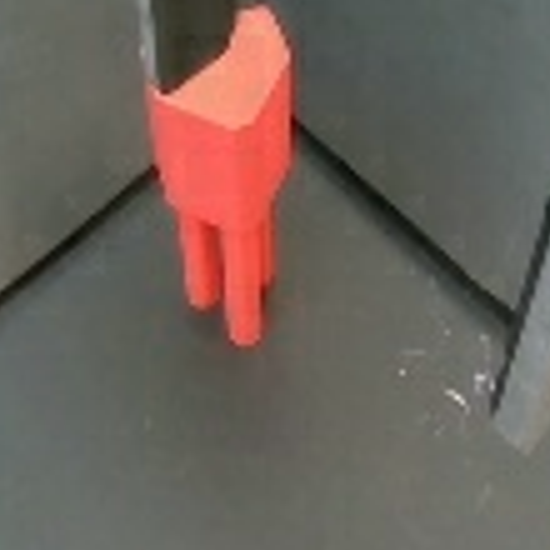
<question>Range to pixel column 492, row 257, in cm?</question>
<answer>approx. 35.9 cm</answer>
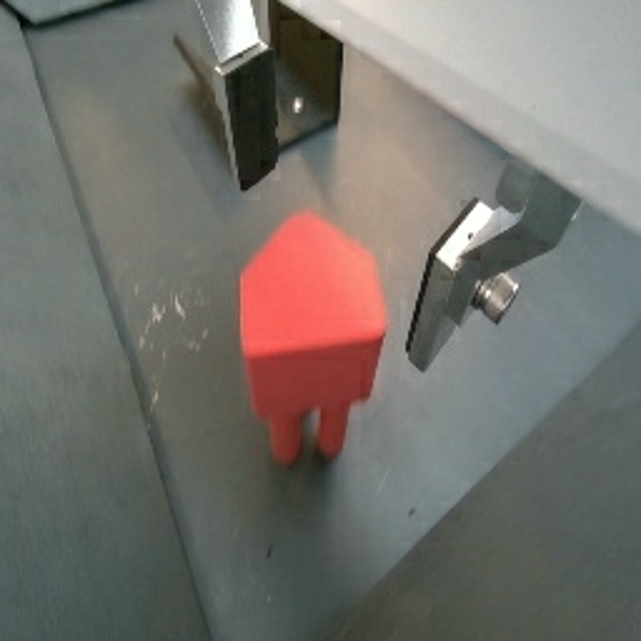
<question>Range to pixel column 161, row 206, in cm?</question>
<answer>approx. 31.1 cm</answer>
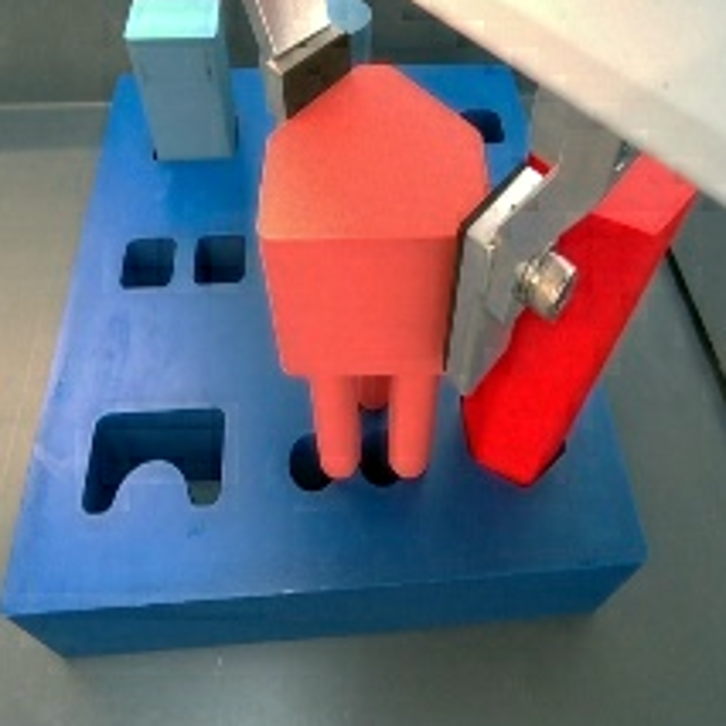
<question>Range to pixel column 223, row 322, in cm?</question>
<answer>approx. 23.2 cm</answer>
